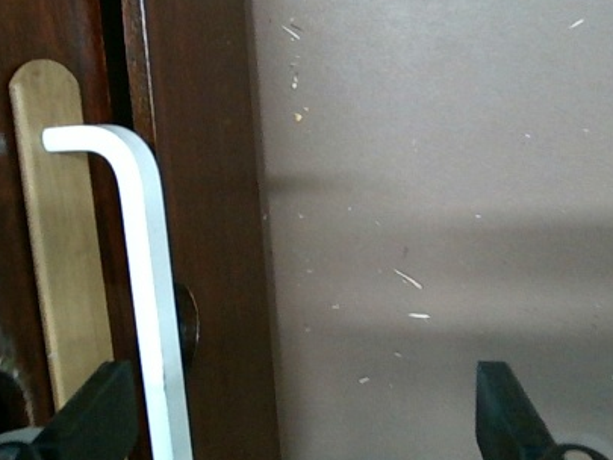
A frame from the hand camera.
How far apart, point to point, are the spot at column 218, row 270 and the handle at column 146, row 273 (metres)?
It comes to 0.09m.
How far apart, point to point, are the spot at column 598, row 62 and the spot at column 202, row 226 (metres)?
It comes to 0.20m.
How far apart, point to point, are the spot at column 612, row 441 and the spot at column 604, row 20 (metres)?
It comes to 0.21m.
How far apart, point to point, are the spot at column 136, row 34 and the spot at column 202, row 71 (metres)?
It comes to 0.05m.
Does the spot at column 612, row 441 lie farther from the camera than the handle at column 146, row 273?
yep
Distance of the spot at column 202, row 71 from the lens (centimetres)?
Somewhere near 25cm.
